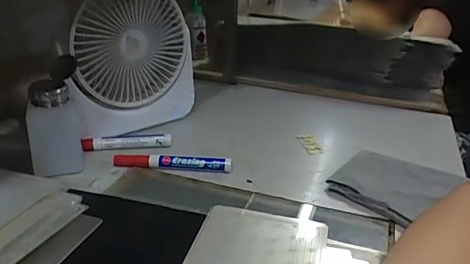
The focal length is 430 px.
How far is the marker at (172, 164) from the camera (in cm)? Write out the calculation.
Opposite edges: (113, 159), (231, 165)
True size across the view ~ 14.0 cm
Size in pixels = sqrt((231 - 113)**2 + (165 - 159)**2) = 118 px
Distance = focal length * true size / size in pixels = 430 * 14.0 / 118 = 51.0 cm
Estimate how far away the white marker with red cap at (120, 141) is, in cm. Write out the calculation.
Opposite edges: (81, 144), (171, 140)
True size across the view ~ 11.5 cm
Size in pixels = sqrt((171 - 81)**2 + (144 - 140)**2) = 90 px
Distance = focal length * true size / size in pixels = 430 * 11.5 / 90 = 54.9 cm
